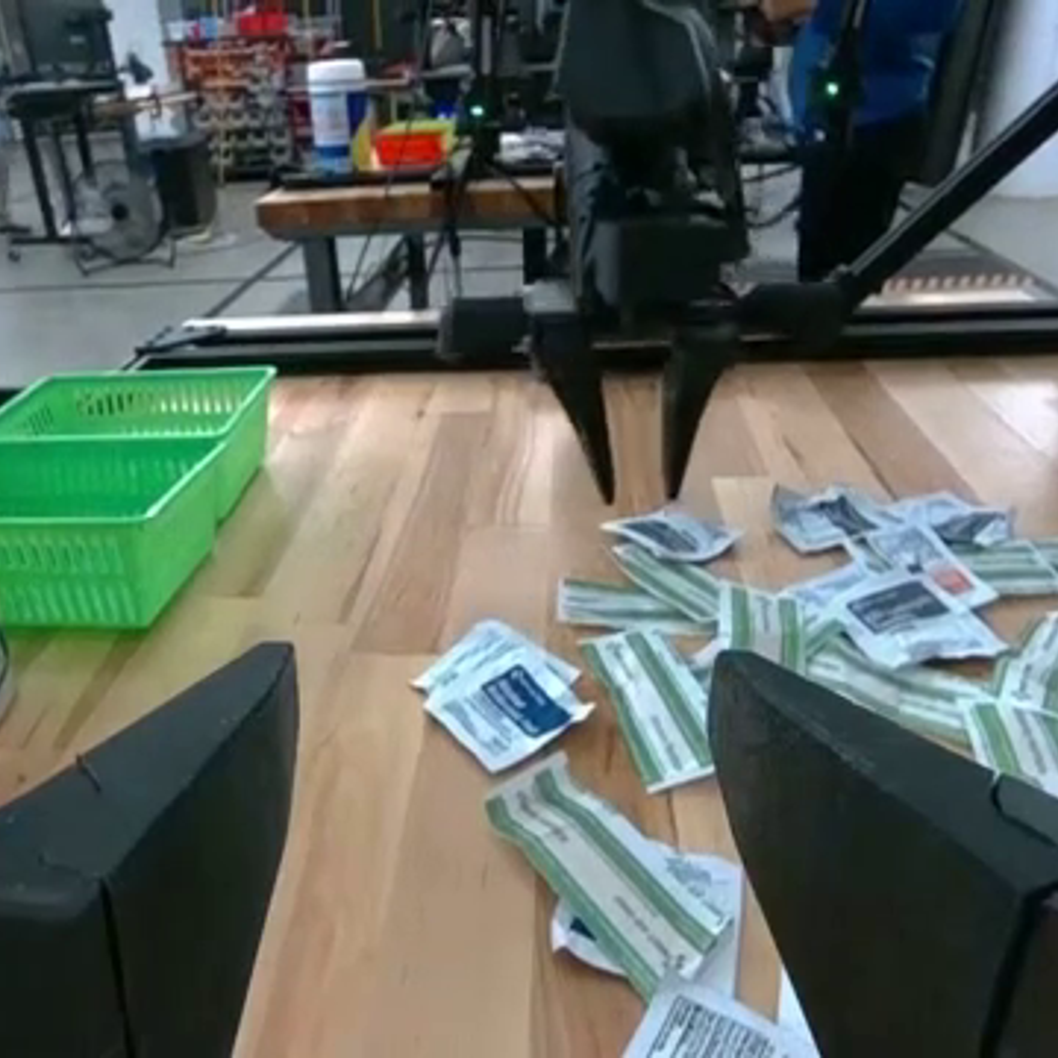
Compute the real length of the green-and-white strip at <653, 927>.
85 millimeters
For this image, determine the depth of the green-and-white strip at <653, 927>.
274 millimeters
